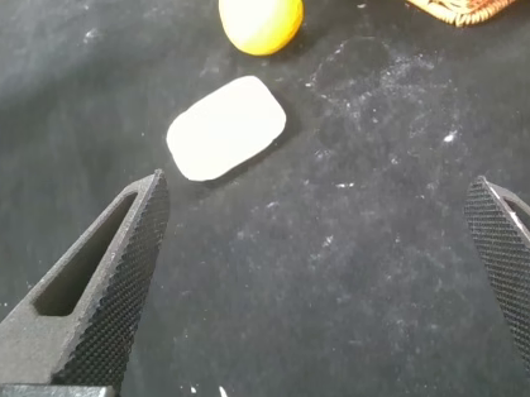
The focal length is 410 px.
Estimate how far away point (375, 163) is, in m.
0.27
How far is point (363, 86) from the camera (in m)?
0.31
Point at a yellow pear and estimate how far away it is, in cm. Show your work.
Location: (259, 0)
Endpoints: (220, 16), (302, 16)
Apparent size = 302 - 220 = 82 px
Real size ≈ 6.8 cm
Depth = focal length * real size / apparent size = 410 * 6.8 / 82 = 34.0 cm
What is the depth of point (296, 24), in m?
0.34
